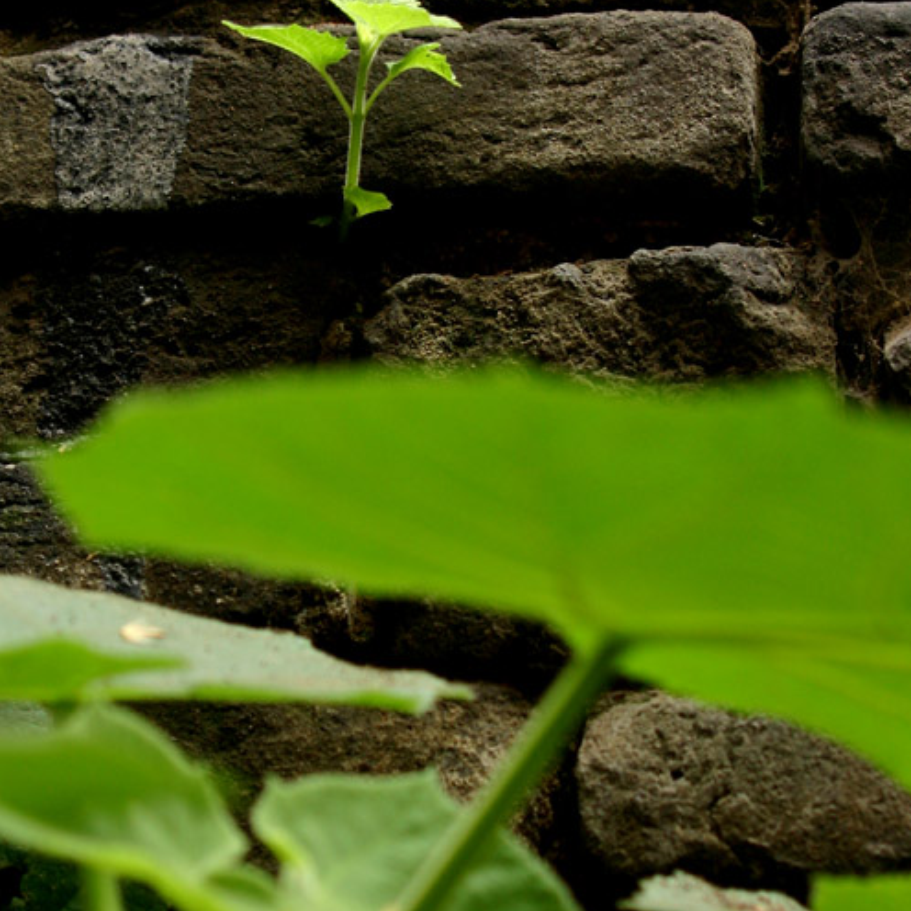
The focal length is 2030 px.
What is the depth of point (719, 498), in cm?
53.4
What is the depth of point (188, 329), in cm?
108.9
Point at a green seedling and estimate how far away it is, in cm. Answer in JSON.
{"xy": [373, 30], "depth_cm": 103.9}
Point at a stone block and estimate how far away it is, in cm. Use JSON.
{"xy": [621, 314], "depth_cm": 103.4}
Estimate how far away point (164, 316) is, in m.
1.092
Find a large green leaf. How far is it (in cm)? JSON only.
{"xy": [381, 864], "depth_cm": 58.5}
